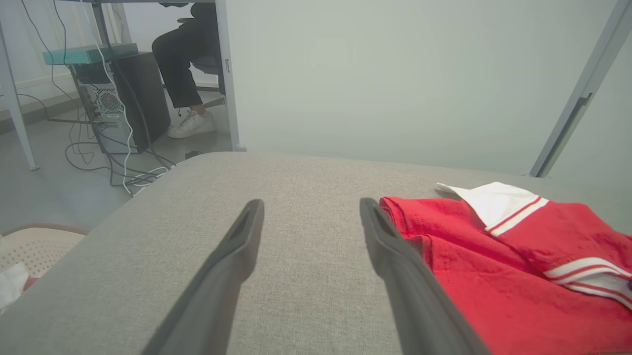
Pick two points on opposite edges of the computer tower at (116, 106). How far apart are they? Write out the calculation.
True span ~ 44.7 cm
Edge pixels: (87, 113), (164, 96)
Span in the image = sqrt((164 - 87)**2 + (113 - 96)**2) = 79 px
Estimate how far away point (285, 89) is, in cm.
72.8
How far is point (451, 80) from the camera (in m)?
0.659
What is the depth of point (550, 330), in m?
0.196
